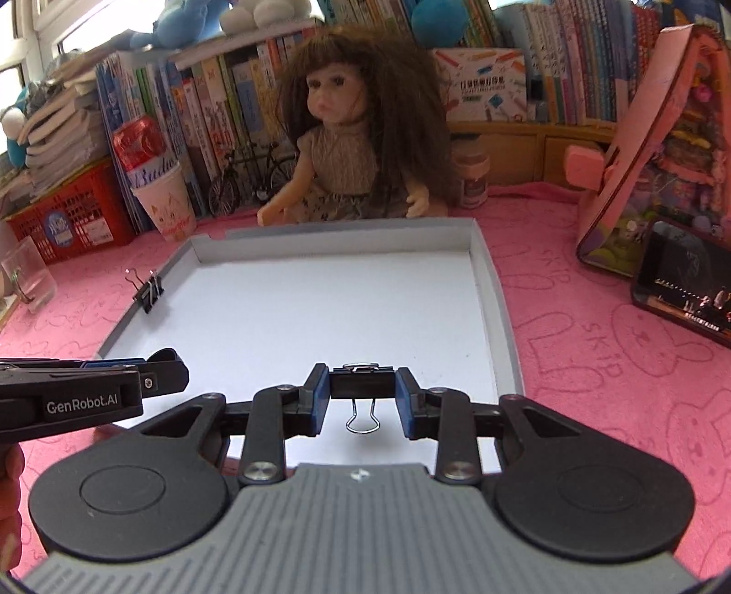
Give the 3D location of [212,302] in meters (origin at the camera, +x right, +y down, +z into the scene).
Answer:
(-0.140, 0.010, 0.298)

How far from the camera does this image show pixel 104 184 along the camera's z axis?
0.401 meters

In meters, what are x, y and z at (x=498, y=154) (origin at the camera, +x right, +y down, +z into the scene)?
(0.173, -0.174, 0.382)

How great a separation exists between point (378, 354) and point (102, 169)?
501 mm

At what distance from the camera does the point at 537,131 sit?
1.173 feet

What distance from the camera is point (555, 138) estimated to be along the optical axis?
35.7 cm

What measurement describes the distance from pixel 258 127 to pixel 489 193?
1.079ft

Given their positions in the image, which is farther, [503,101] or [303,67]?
[503,101]

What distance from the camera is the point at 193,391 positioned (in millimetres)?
220

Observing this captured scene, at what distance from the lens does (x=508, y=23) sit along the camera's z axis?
0.311 m

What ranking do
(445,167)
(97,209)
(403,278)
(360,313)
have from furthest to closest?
(97,209) > (445,167) > (403,278) > (360,313)

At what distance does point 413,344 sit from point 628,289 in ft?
0.689

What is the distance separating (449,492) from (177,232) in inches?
18.71

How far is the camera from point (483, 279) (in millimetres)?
254

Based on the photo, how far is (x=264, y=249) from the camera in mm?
339

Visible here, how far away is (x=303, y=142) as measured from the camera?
0.347 metres

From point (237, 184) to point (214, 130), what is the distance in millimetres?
93

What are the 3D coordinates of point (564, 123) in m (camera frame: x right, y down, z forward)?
(0.273, -0.227, 0.358)

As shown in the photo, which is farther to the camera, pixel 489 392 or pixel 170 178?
pixel 170 178

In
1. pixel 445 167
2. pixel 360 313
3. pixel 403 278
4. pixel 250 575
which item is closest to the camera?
pixel 250 575

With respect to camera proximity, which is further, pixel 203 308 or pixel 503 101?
pixel 503 101

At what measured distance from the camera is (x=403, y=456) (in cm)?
17.3

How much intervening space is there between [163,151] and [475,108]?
1.312ft
